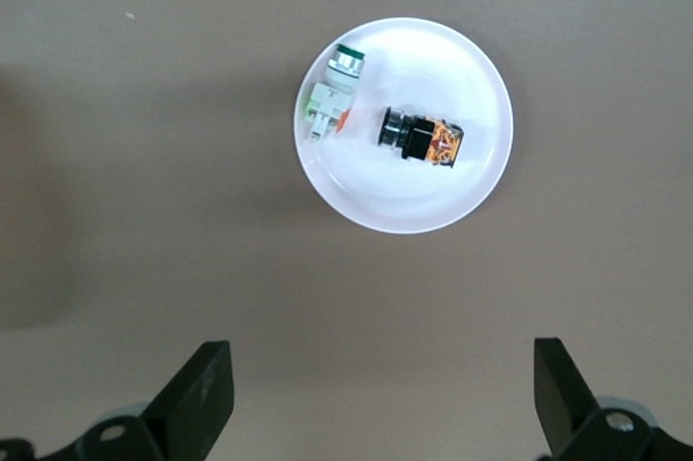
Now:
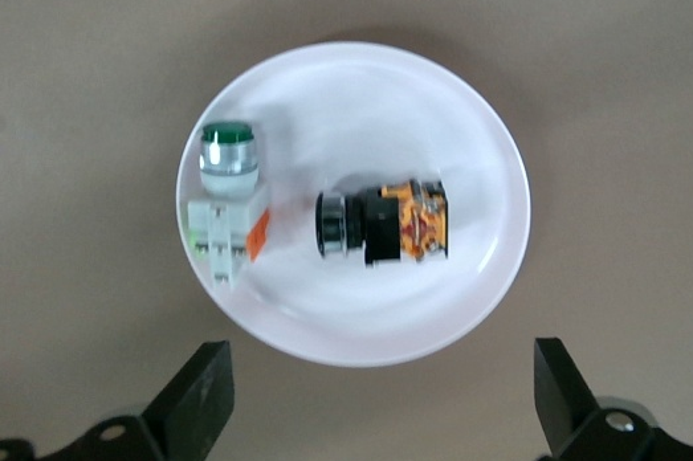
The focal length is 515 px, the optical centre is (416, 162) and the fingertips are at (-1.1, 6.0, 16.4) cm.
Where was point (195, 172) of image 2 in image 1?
[323, 68]
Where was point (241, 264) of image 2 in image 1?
[329, 132]
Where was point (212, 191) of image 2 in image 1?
[330, 81]
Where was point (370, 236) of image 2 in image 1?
[412, 140]
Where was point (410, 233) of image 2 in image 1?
[435, 146]
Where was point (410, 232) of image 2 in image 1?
[435, 145]
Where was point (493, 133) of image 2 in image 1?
[500, 107]
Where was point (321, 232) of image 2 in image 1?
[384, 128]
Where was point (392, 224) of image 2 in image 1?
[427, 138]
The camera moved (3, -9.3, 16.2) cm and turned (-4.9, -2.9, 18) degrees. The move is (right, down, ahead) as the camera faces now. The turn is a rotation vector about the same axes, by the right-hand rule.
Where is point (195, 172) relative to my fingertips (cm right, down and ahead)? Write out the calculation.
Match in image 1: (323, 68)
Lens distortion: small
With the camera's turn undone = (323, 68) rotated by (4.9, 2.9, -18) degrees = (316, 53)
Disparity in x = 316 - 195 = 121 px
Pixels from centre = 316 - 416 = -100 px
Depth = (focal length * move right - pixels from centre * move ahead) / disparity = (515 * 3 - (-100) * 16.2) / 121 = (1545 - (-1620)) / 121 = 3165 / 121 = 26.2 cm
Right of the camera = (x - centre x) * depth / focal length = (195 - 416) * 26.2 / 515 = -11.2 cm
Down from the camera = (y - centre y) * depth / focal length = (172 - 162) * 26.2 / 515 = 0.5 cm
Offset = (right, down, depth) - fingertips = (-11.2, 0.5, 26.2) - (-1.1, 6.0, 16.4) = (-10.1, -5.5, 9.8) cm
If I closed now, would that point be between the fingertips? no
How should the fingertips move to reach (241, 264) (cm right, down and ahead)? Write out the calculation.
Match in image 1: (329, 132)
Lens distortion: small
With the camera's turn undone = (329, 132) rotated by (4.9, 2.9, -18) degrees = (343, 113)
Disparity in y = 113 - 264 = -151 px
Pixels from centre = 113 - 162 = -49 px
Depth = (focal length * move down - pixels from centre * move ahead) / disparity = (515 * (-9.3) - (-49) * 16.2) / (-151) = (-4789.5 - (-793.8)) / (-151) = -3995.7 / (-151) = 26.5 cm
Right of the camera = (x - centre x) * depth / focal length = (241 - 416) * 26.5 / 515 = -9.0 cm
Down from the camera = (y - centre y) * depth / focal length = (264 - 162) * 26.5 / 515 = 5.2 cm
Offset = (right, down, depth) - fingertips = (-9.0, 5.2, 26.5) - (-1.1, 6.0, 16.4) = (-7.9, -0.8, 10.1) cm
If I closed now, would that point be between the fingertips? no
